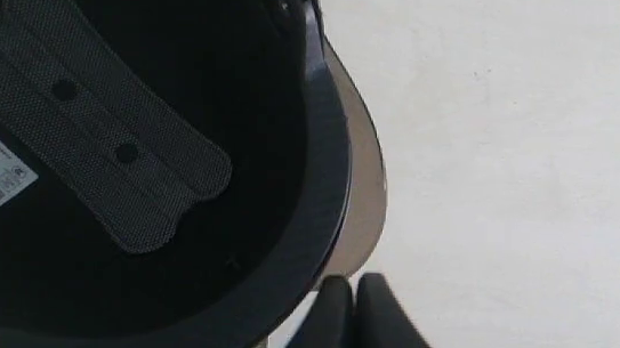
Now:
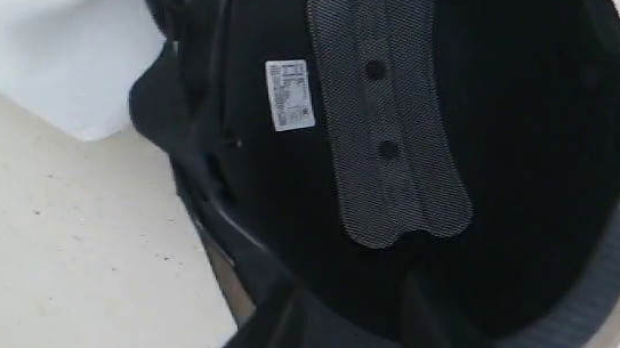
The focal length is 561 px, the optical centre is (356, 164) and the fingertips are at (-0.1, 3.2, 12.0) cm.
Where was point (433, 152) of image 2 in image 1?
[167, 127]
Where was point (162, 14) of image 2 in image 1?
out of view
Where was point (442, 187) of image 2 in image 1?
[194, 153]
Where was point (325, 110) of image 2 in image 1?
[39, 156]
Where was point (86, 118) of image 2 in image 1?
out of view
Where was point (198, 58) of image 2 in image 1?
out of view
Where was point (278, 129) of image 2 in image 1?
out of view
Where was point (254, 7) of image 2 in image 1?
out of view
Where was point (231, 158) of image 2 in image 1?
out of view
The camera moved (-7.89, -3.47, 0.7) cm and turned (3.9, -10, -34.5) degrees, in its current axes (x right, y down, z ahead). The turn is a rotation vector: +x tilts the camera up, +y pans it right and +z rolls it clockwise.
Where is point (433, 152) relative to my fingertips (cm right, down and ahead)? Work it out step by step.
Match in image 1: (167, 127)
Lens distortion: small
Corrected for the turn = (167, 127) rotated by (-3.9, 10, 34.5) degrees = (307, 96)
Parallax in x = 307 − 433 = -126 px
Pixels from centre = 307 − 356 = -49 px
Depth = (focal length × move right − pixels from centre × move ahead) / parallax = (561 × (-7.89) − (-49) × 0.7) / (-126) = (-4426.29 − (-34.3)) / (-126) = -4391.99 / (-126) = 34.9 cm
Right of the camera = (x − centre x) × depth / focal length = (433 − 356) × 34.9 / 561 = 4.8 cm
Down from the camera = (y − centre y) × depth / focal length = (152 − 164) × 34.9 / 561 = -0.7 cm
Offset = (right, down, depth) − fingertips = (4.8, -0.7, 34.9) − (-0.1, 3.2, 12.0) = (4.9, -3.9, 22.9) cm
Would the fingertips close on that exact spot? no
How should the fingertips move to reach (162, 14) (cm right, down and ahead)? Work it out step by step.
Match in image 1: out of view, so can't triangulate
Depth by eye ≈ 23.6 cm
Right of the camera = (x − centre x) × depth / focal length = (162 − 356) × 23.6 / 561 = -8.2 cm
Down from the camera = (y − centre y) × depth / focal length = (14 − 164) × 23.6 / 561 = -6.3 cm
Offset = (right, down, depth) − fingertips = (-8.2, -6.3, 23.6) − (-0.1, 3.2, 12.0) = (-8.1, -9.5, 11.6) cm
Would the fingertips close on that exact spot? no
